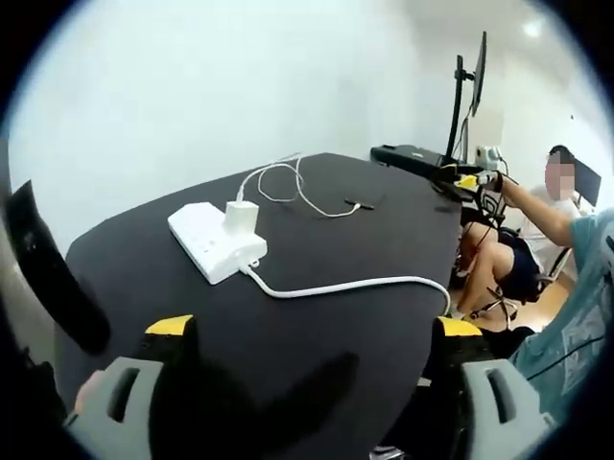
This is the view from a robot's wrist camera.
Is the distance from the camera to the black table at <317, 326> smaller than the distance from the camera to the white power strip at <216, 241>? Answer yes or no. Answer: Yes.
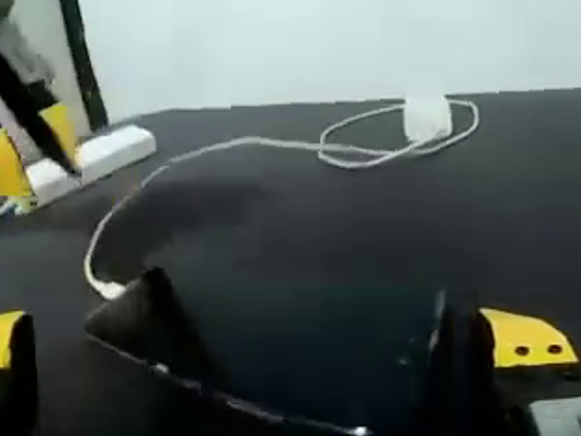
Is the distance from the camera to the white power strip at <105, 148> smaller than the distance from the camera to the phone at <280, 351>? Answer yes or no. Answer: No.
